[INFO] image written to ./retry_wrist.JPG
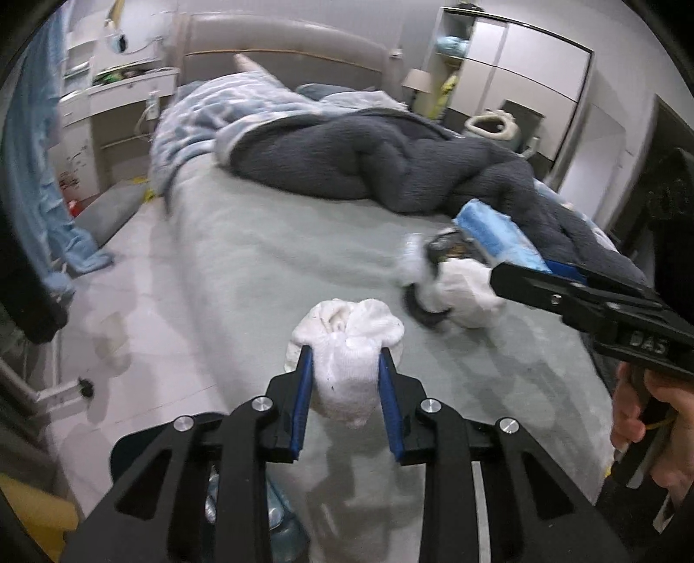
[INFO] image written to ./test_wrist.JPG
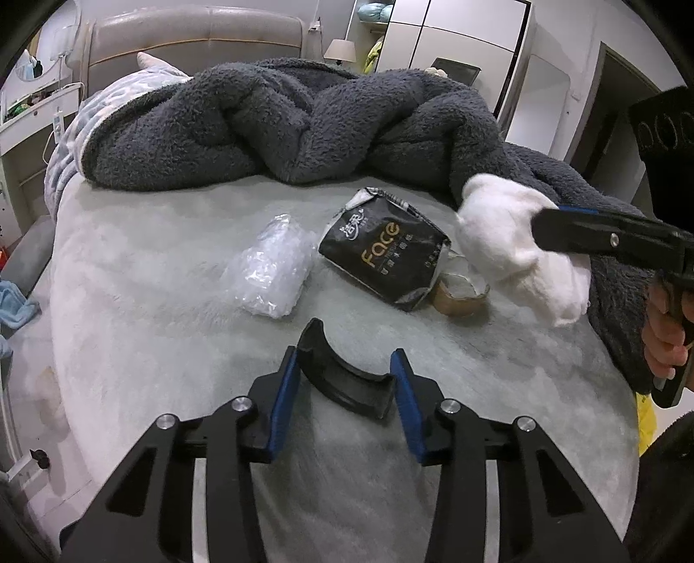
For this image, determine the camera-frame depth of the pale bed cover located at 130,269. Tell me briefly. It's 14.5 centimetres away.
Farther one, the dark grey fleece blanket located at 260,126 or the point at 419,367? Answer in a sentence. The dark grey fleece blanket located at 260,126 is more distant.
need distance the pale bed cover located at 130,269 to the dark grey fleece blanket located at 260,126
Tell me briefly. 17.9 centimetres
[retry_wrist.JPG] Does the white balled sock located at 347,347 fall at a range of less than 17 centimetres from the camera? Yes
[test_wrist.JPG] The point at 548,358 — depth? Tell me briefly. Estimated at 15.8 centimetres.
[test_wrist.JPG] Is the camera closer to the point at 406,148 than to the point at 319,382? No
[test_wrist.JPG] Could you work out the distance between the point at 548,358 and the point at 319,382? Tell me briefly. Estimated: 17.7 centimetres.
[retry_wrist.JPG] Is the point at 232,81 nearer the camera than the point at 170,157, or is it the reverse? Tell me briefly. The point at 170,157 is closest.
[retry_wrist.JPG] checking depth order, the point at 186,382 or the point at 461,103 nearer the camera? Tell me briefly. I'd say the point at 186,382.
